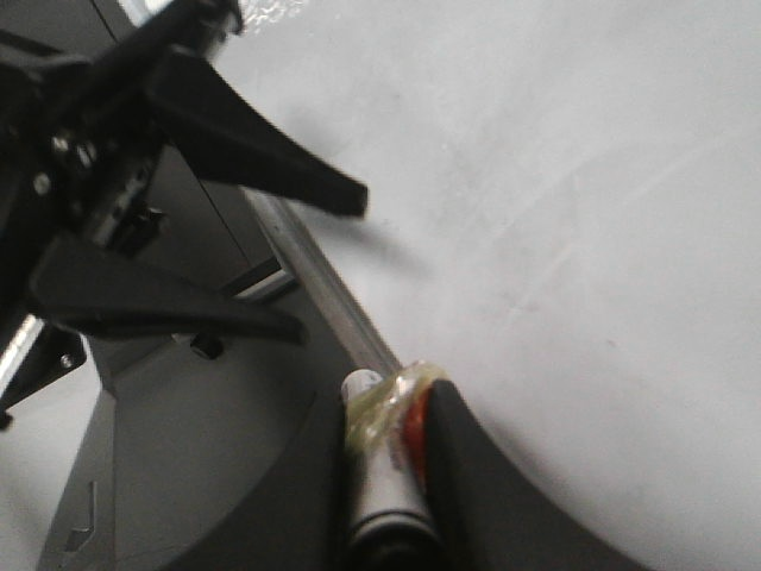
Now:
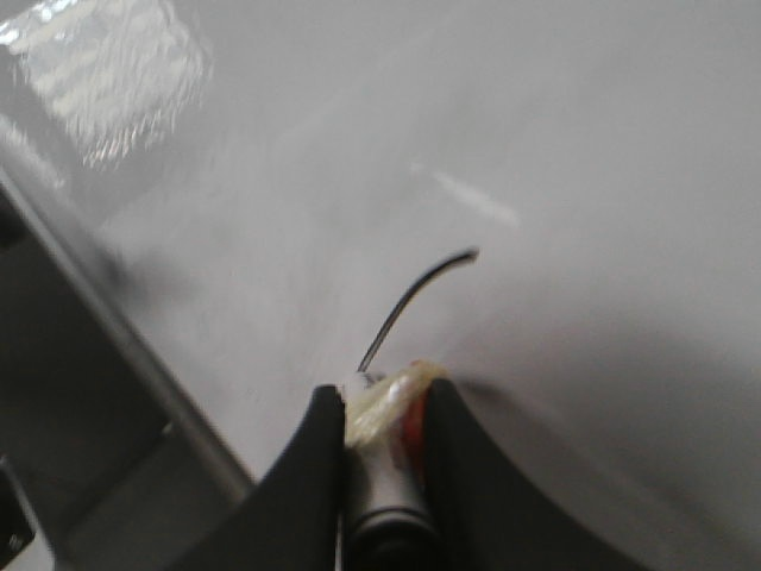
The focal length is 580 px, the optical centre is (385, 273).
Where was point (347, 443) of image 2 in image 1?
on the gripper
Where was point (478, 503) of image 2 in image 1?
on the gripper
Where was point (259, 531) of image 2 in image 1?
on the gripper
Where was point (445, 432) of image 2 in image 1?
on the gripper
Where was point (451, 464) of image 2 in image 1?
on the gripper
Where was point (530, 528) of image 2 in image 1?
on the gripper
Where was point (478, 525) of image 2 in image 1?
on the gripper
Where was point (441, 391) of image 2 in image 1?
on the gripper
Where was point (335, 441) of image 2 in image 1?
on the gripper
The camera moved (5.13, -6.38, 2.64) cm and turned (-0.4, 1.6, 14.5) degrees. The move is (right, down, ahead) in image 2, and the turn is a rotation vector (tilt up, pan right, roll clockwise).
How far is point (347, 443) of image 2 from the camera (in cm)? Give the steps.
Match in image 1: it moves with the camera, so can't triangulate
Depth by eye ≈ 9.6 cm
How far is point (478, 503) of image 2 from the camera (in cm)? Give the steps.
Match in image 1: it moves with the camera, so can't triangulate
Depth by eye ≈ 7.3 cm
